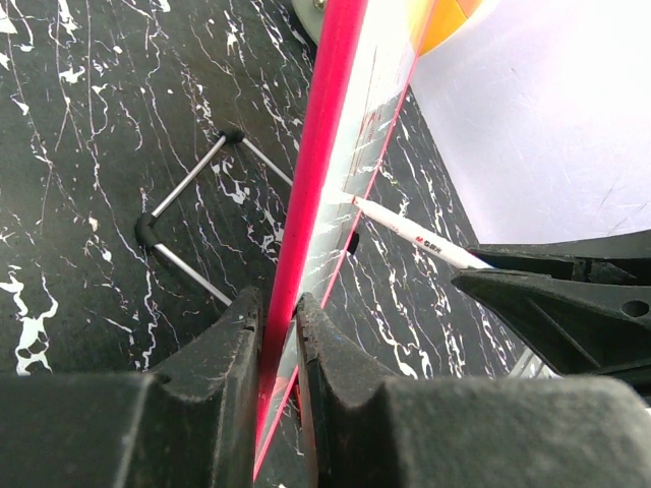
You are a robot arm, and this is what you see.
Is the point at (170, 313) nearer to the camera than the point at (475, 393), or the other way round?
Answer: The point at (475, 393)
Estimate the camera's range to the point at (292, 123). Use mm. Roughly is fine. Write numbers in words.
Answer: Four hundred seventy-five millimetres
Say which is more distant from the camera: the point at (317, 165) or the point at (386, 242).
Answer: The point at (386, 242)
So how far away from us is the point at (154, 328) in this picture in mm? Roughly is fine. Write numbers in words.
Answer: Two hundred sixty-eight millimetres
